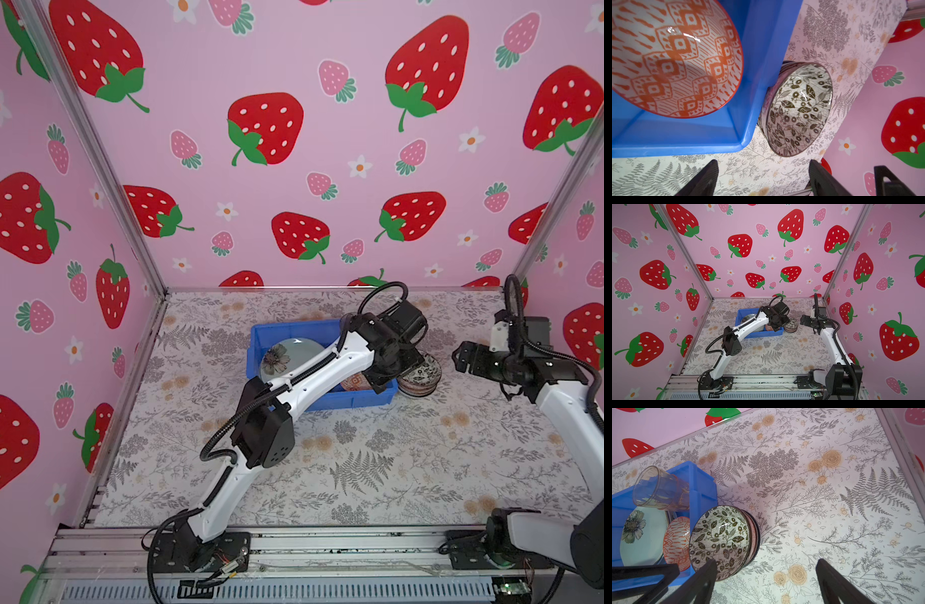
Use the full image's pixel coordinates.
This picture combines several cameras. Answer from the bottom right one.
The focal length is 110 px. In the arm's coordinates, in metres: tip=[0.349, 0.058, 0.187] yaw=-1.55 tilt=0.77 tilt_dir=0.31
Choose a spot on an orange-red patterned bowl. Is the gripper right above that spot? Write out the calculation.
Orange-red patterned bowl: at (678, 540)
Spot straight below the gripper: (785, 546)
Gap right in the picture ≈ -0.288 m
Gap up in the picture ≈ 0.012 m
Picture right, in the arm's axes = (cos(yaw), sin(yaw)) = (cos(-1.55), sin(-1.55)) = (0.021, -1.000)
Picture up, in the arm's axes = (-sin(yaw), cos(yaw)) = (1.000, 0.021)
Move = gap right · picture right + gap up · picture up = -0.288 · (0.021, -1.000) + 0.012 · (1.000, 0.021) = (0.006, 0.288) m
Goal = tip + move = (0.349, 0.058) + (0.006, 0.288) = (0.355, 0.346) m
Distance to move = √(0.006² + 0.288²) = 0.288 m
Lined up (within 0.02 m)? 0.288 ≥ 0.02, so no
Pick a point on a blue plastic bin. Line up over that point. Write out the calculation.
Blue plastic bin: at (703, 484)
Spot straight below the gripper: (785, 546)
Gap right in the picture ≈ -0.197 m
Gap up in the picture ≈ 0.143 m
Picture right, in the arm's axes = (cos(yaw), sin(yaw)) = (cos(-1.55), sin(-1.55)) = (0.021, -1.000)
Picture up, in the arm's axes = (-sin(yaw), cos(yaw)) = (1.000, 0.021)
Move = gap right · picture right + gap up · picture up = -0.197 · (0.021, -1.000) + 0.143 · (1.000, 0.021) = (0.139, 0.200) m
Goal = tip + move = (0.349, 0.058) + (0.139, 0.200) = (0.488, 0.258) m
Distance to move = √(0.139² + 0.200²) = 0.244 m
Already lined up (within 0.02 m)? 0.244 ≥ 0.02, so no
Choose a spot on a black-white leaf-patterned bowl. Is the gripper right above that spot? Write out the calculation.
Black-white leaf-patterned bowl: at (720, 540)
Spot straight below the gripper: (785, 546)
Gap right in the picture ≈ -0.130 m
Gap up in the picture ≈ 0.015 m
Picture right, in the arm's axes = (cos(yaw), sin(yaw)) = (cos(-1.55), sin(-1.55)) = (0.021, -1.000)
Picture up, in the arm's axes = (-sin(yaw), cos(yaw)) = (1.000, 0.021)
Move = gap right · picture right + gap up · picture up = -0.130 · (0.021, -1.000) + 0.015 · (1.000, 0.021) = (0.012, 0.130) m
Goal = tip + move = (0.349, 0.058) + (0.012, 0.130) = (0.361, 0.188) m
Distance to move = √(0.012² + 0.130²) = 0.131 m
Lined up (within 0.02 m)? 0.131 ≥ 0.02, so no
